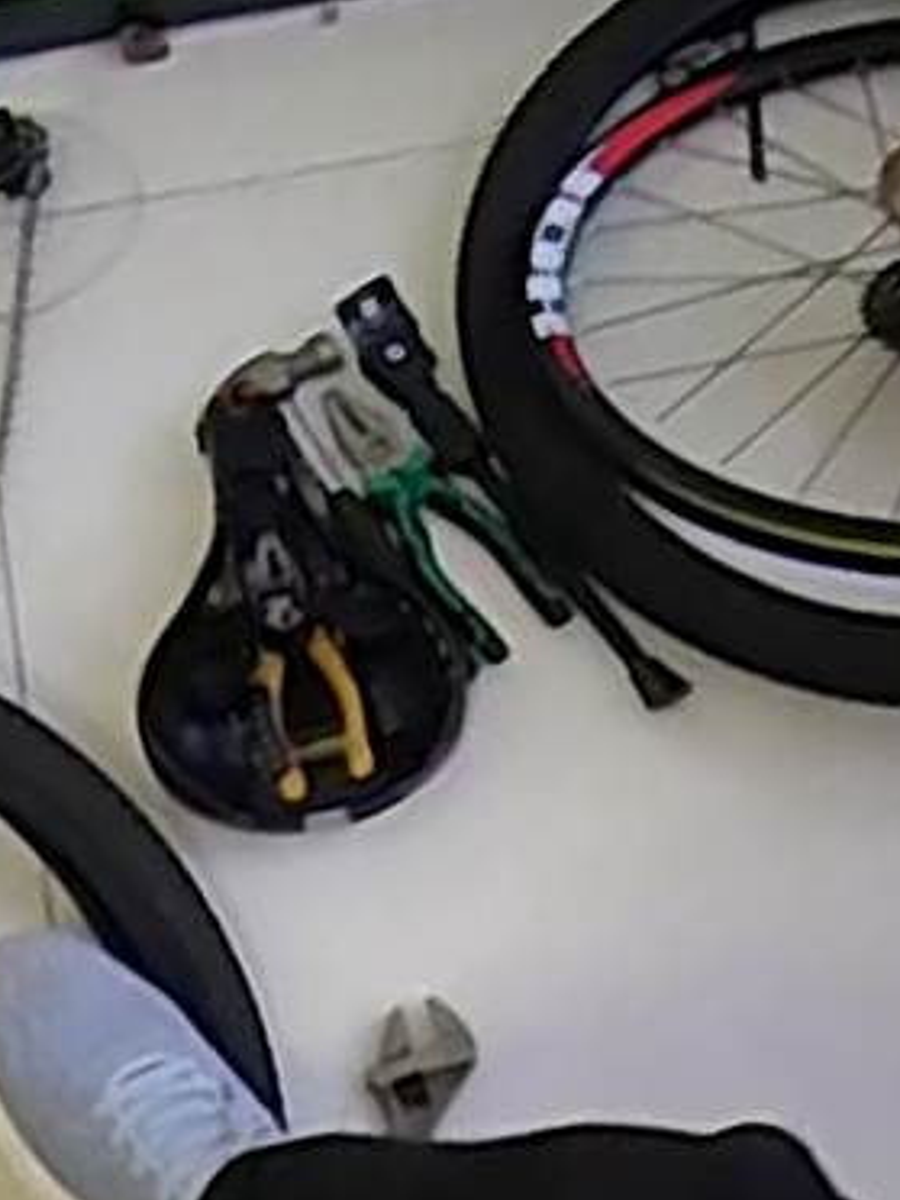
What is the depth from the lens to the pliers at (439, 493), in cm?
114.3
